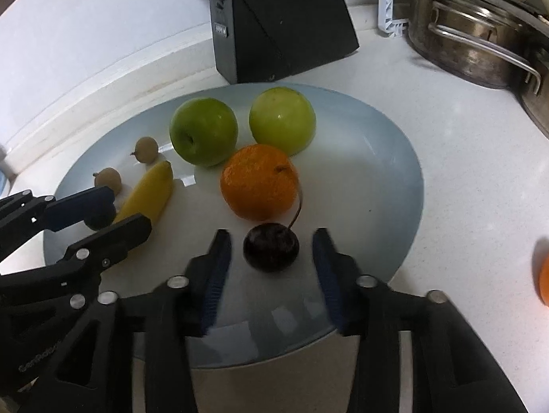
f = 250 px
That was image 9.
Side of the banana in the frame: left.
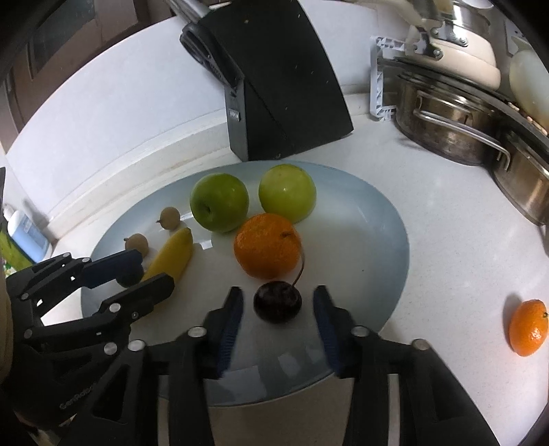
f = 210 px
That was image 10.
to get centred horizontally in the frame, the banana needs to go right.
